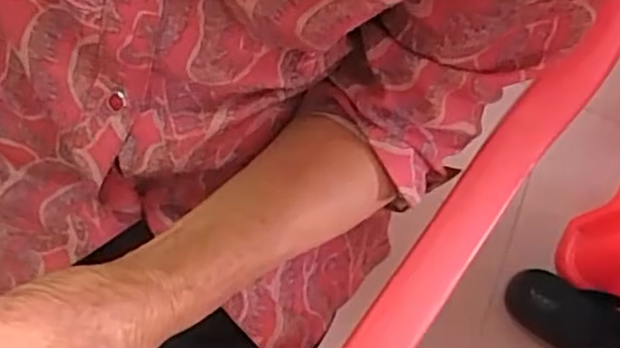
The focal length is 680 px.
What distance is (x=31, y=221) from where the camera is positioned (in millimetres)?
430

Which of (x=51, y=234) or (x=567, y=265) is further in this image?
(x=567, y=265)

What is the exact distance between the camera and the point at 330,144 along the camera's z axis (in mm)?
380

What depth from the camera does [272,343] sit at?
1.456 feet

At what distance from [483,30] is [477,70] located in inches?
1.35

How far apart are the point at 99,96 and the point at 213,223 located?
101 millimetres

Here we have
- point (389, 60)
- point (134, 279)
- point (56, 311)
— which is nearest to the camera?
point (56, 311)

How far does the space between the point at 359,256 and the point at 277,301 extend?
0.071m

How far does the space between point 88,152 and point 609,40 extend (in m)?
0.294

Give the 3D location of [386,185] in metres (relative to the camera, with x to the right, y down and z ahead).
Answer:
(0.043, 0.007, 0.387)

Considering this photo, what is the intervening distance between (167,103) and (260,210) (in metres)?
0.088

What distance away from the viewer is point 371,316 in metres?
0.391

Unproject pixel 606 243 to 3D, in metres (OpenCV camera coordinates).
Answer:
(0.360, 0.084, 0.842)

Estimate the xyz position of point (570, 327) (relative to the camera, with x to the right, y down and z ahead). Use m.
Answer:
(0.318, 0.187, 0.847)

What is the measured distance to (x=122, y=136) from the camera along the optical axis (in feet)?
1.228

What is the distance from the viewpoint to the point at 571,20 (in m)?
0.356

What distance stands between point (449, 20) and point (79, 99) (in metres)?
0.200

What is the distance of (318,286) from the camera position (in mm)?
456

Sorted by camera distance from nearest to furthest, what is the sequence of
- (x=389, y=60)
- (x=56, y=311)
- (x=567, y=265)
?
(x=56, y=311) < (x=389, y=60) < (x=567, y=265)

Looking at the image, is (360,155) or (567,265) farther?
(567,265)

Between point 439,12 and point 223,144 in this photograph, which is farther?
point 223,144

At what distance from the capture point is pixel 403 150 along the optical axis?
15.18 inches

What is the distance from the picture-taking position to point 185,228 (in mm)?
332
